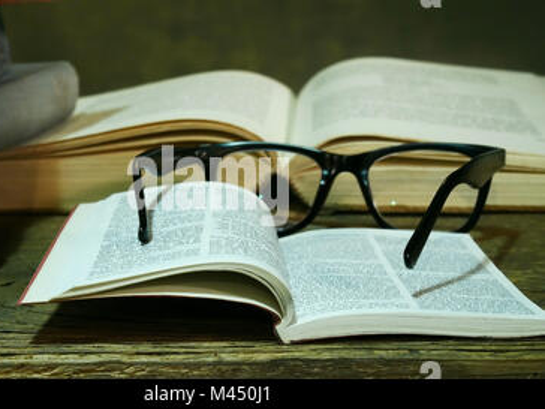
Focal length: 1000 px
Input: Tell me the distance from the viewpoint to the black eyeglasses frame.
Output: Roughly 39.4cm.
Input: is the eyeglasses temple arm at x=463, y=174 over 4cm wide
(Y/N)
Output: N
Input: How far does the eyeglasses extend at its longest?
Output: Approximately 14.4cm.
